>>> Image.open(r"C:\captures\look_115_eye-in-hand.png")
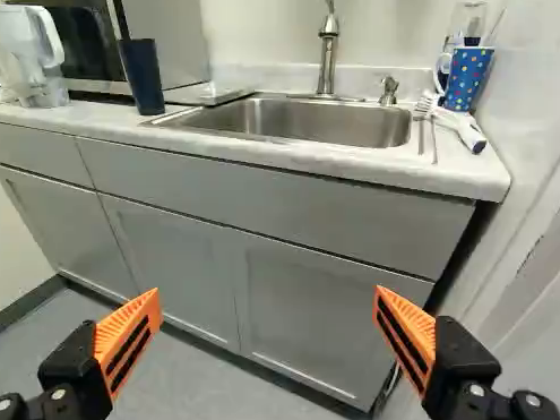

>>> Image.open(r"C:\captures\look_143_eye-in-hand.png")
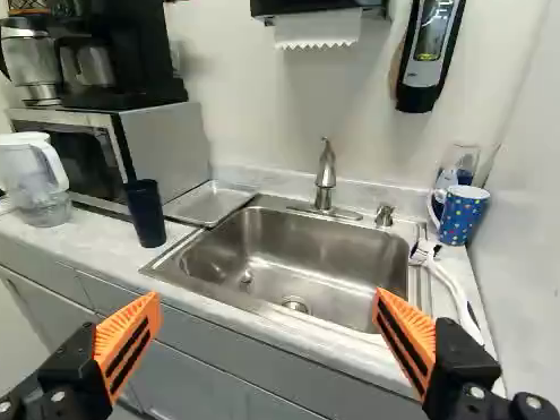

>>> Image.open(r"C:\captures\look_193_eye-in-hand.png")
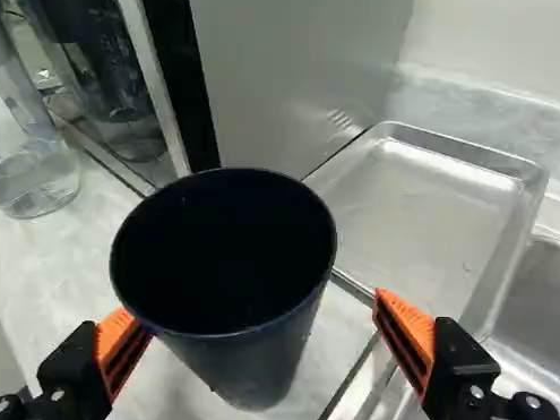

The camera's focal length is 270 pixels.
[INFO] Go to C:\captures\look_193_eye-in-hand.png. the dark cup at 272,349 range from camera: 3.7 inches
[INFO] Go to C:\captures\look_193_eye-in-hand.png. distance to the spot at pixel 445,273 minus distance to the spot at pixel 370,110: -5.4 inches
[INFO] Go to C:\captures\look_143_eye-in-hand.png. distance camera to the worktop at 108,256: 26.0 inches
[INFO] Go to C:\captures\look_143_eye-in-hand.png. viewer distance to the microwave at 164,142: 33.1 inches
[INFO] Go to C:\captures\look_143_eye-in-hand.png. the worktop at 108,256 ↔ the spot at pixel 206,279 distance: 10.3 inches
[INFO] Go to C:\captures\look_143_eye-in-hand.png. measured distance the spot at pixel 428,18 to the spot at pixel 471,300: 23.5 inches
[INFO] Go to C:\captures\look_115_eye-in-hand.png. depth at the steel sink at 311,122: 35.1 inches
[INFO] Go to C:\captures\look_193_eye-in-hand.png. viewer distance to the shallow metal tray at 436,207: 14.1 inches
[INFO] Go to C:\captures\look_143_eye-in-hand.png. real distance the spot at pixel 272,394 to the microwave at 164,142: 29.7 inches
